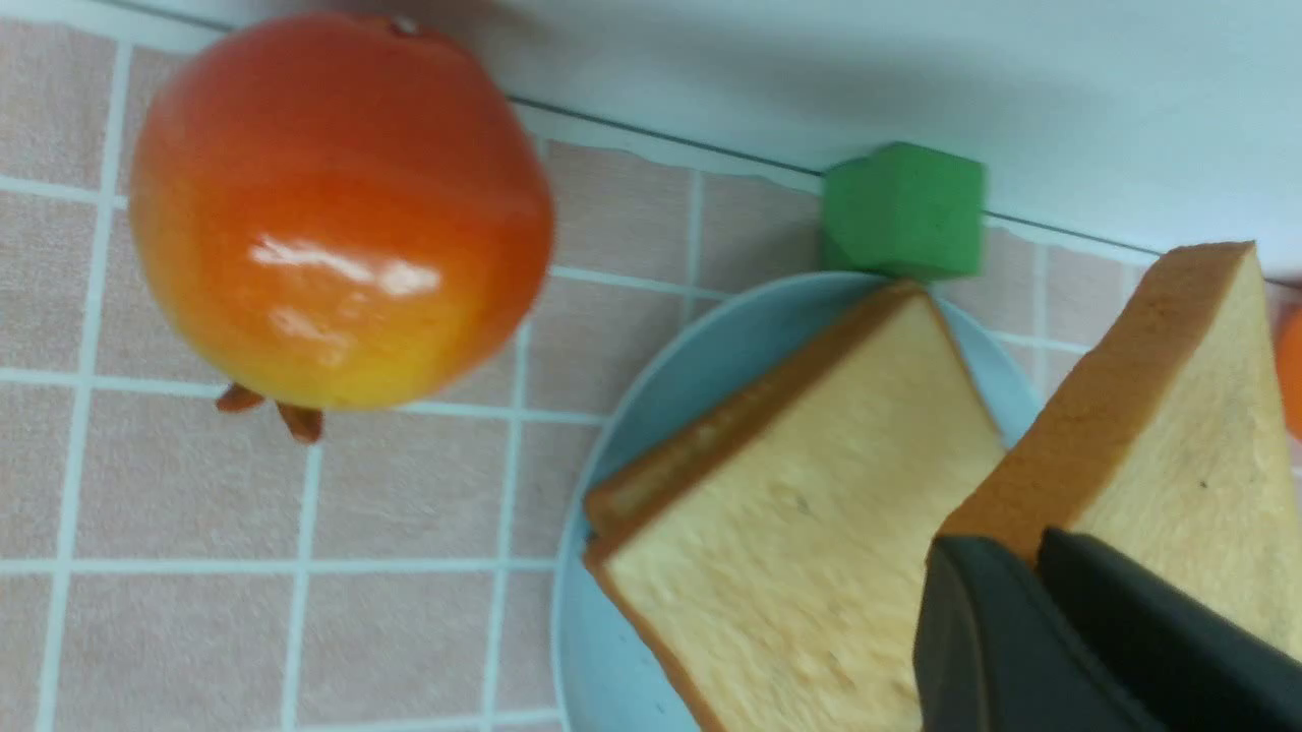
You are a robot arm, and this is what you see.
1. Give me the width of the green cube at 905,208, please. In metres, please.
0.050 metres
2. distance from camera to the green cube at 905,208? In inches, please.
10.4 inches
